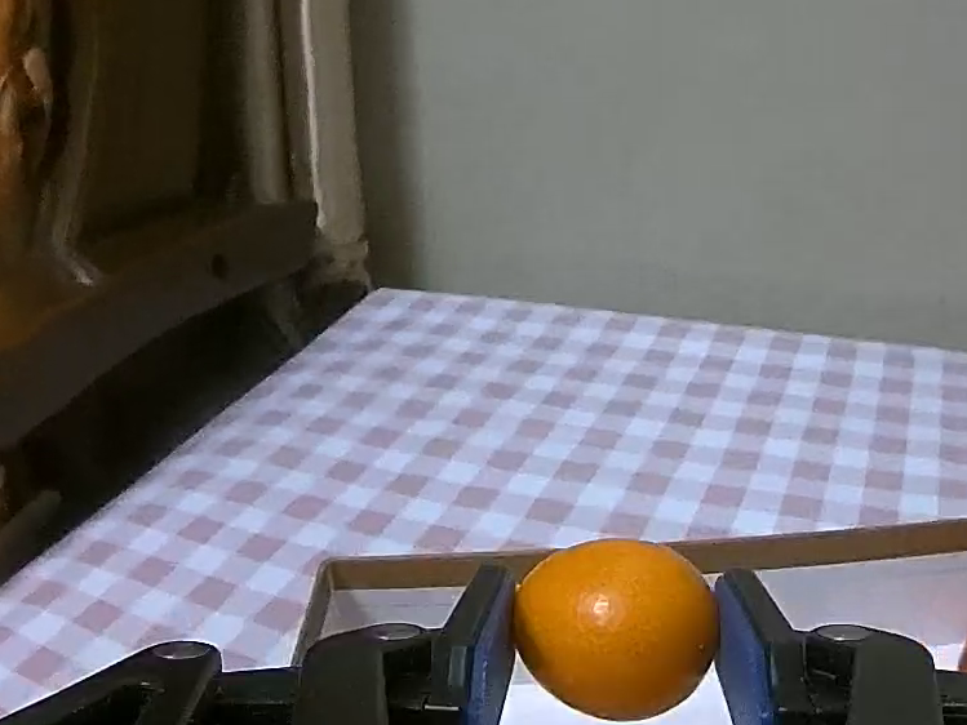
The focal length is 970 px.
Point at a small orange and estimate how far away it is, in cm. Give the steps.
Position in the image: (613, 617)
Edge pixels: (615, 539), (615, 719)
Apparent size = 719 - 539 = 180 px
True size ≈ 2.8 cm
Depth = focal length × true size / apparent size = 970 × 2.8 / 180 = 15.1 cm
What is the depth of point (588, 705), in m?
0.14
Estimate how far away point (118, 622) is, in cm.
28.3
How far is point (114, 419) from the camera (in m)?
0.43
